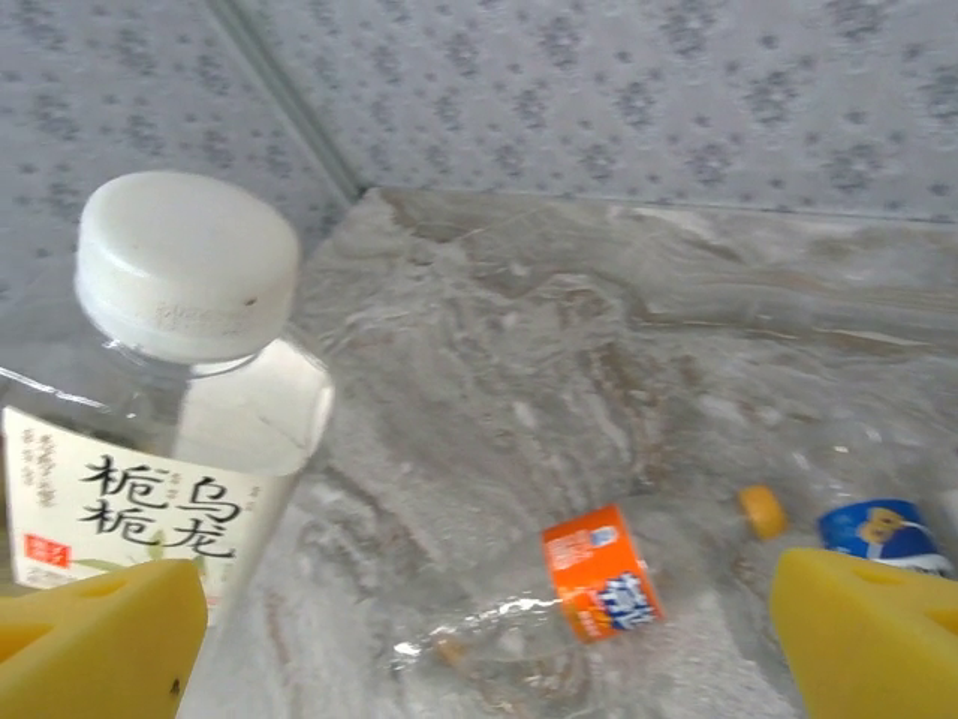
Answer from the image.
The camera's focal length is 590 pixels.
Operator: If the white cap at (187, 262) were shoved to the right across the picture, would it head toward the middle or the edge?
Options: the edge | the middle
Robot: the middle
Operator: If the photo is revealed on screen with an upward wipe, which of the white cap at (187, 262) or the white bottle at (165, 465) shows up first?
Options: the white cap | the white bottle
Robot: the white bottle
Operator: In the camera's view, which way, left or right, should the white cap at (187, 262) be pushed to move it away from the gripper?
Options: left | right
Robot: left
